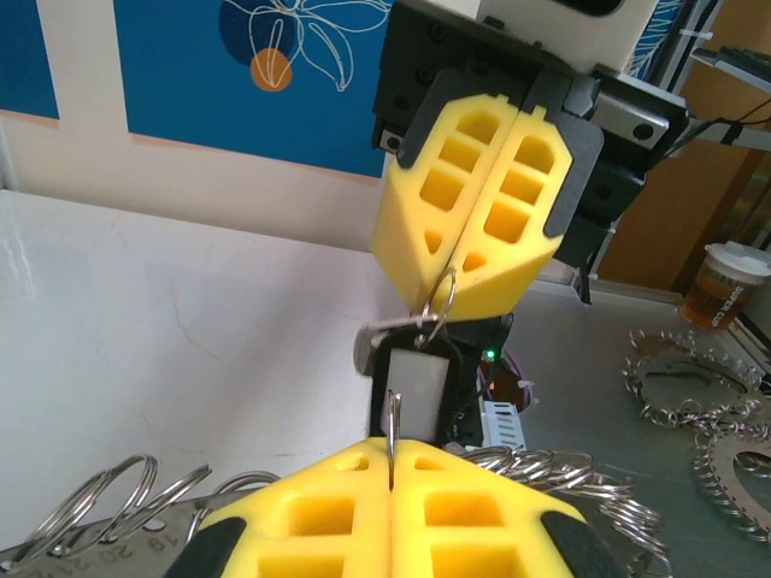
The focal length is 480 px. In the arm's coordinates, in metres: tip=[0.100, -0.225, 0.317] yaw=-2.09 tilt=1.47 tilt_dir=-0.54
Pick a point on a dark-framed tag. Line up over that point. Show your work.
Dark-framed tag: pixel (417, 383)
Where the gripper would land: below the picture
Offset right in the picture ≈ 0.006 m
Offset up in the picture ≈ 0.025 m
Picture right, in the arm's axes = (cos(yaw), sin(yaw)) = (cos(-2.09), sin(-2.09)) = (-0.496, -0.868)
Picture up, in the arm's axes = (-sin(yaw), cos(yaw)) = (0.868, -0.496)
Move = offset right · picture right + offset up · picture up = 0.006 · (-0.496, -0.868) + 0.025 · (0.868, -0.496) = (0.019, -0.018) m
Target = tip + move = (0.100, -0.225) + (0.019, -0.018) = (0.119, -0.243) m
Distance to move = √(0.019² + (-0.018)²) = 0.026 m
Lined up already (within 0.02 m)? 0.026 ≥ 0.02, so no
